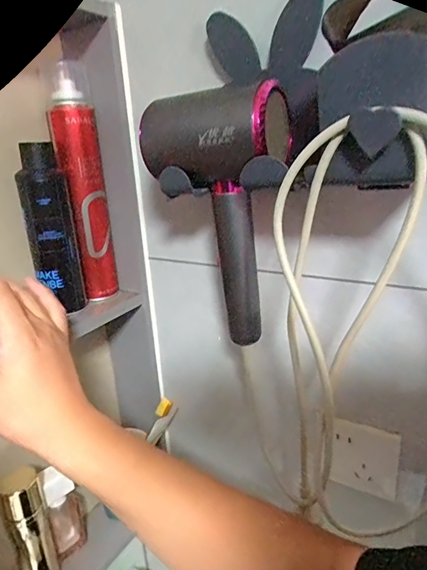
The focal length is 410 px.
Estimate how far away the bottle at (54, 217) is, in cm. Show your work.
Endpoints: (32, 141), (68, 313)
Physical span ≈ 19.6 cm
Span in pixels = √((68 - 32)² + (313 - 141)²) = 176 px
Distance from the camera = focal length · physical span / span in pixels = 410 · 19.6 / 176 = 45.7 cm
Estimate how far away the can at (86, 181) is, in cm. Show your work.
Endpoints: (62, 60), (98, 299)
Physical span ≈ 28.4 cm
Span in pixels = √((98 - 62)² + (299 - 60)²) = 242 px
Distance from the camera = focal length · physical span / span in pixels = 410 · 28.4 / 242 = 48.1 cm
